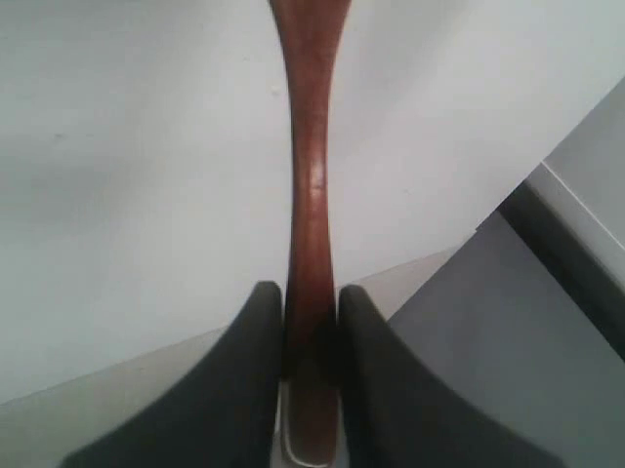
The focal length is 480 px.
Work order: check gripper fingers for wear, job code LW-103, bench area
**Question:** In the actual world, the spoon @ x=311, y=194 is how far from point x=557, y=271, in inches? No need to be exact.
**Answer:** 42

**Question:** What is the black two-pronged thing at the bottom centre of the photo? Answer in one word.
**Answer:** Gripper

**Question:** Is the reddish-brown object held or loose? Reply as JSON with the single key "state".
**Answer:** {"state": "held"}

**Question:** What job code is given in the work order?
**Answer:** The job code is LW-103.

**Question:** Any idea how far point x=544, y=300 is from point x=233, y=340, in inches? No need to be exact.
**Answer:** 43

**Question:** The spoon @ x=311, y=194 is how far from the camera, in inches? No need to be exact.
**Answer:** 4

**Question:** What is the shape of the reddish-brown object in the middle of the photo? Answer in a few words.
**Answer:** Long and thin, wider at the top

